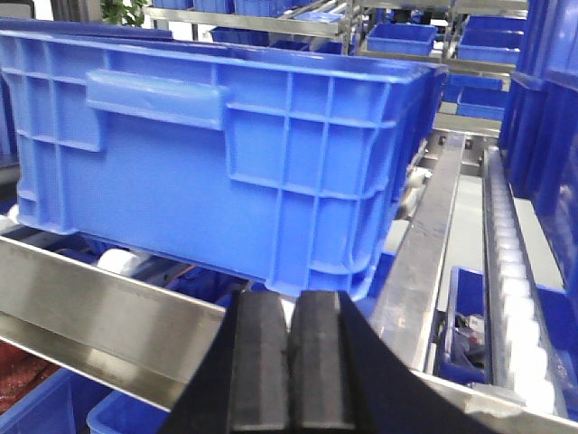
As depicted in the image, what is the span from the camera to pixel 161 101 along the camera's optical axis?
304mm

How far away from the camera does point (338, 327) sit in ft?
0.318

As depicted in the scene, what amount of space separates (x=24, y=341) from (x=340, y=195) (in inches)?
11.14

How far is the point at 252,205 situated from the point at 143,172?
96 mm

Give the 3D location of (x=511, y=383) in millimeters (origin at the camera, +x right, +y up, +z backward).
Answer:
(138, -112, -276)

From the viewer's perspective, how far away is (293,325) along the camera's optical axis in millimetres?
99

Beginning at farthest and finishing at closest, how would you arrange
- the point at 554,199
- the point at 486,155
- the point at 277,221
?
the point at 486,155 > the point at 554,199 > the point at 277,221

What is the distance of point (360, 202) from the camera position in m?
0.300

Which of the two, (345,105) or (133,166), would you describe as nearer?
(345,105)

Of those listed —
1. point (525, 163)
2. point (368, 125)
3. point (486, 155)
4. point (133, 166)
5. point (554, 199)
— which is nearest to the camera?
point (368, 125)

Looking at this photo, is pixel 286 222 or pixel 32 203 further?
pixel 32 203

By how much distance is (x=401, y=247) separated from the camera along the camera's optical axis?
400 mm

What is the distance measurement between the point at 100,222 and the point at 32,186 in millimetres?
71

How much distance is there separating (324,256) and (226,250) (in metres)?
0.081

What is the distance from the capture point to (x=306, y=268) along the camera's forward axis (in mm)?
318

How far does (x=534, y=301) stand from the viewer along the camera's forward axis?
1.267 ft

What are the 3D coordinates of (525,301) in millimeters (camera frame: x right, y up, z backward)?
(201, -84, -380)

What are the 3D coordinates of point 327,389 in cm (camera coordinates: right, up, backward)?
(0.7, -3.4, -8.1)

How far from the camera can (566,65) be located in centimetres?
59.0

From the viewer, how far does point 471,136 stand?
104.1 cm

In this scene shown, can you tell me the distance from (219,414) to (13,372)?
1055 millimetres

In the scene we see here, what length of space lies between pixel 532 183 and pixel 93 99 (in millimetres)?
572

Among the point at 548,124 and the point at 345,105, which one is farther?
the point at 548,124
